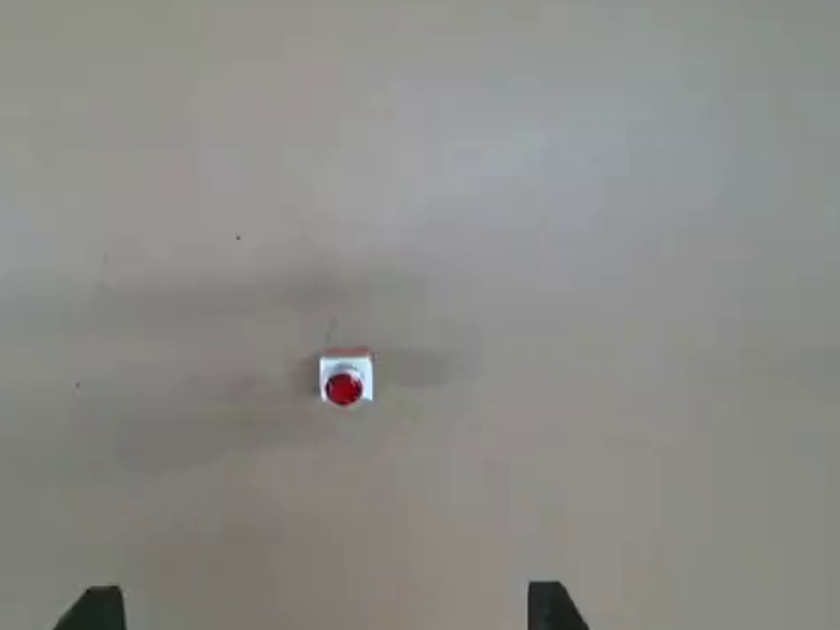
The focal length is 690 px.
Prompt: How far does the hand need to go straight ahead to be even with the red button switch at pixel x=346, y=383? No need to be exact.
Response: Around 34 centimeters

